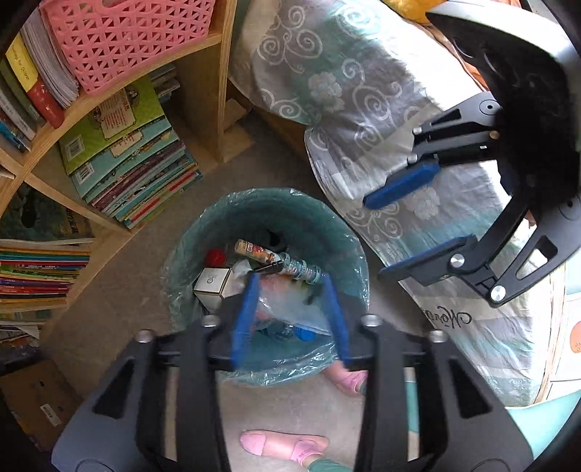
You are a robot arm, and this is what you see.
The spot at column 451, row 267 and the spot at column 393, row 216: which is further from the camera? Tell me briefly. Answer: The spot at column 393, row 216 is the farther one.
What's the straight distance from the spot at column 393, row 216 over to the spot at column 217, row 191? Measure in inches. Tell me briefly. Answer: My estimate is 15.6 inches.
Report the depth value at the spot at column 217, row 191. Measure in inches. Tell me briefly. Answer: Looks like 20.5 inches.
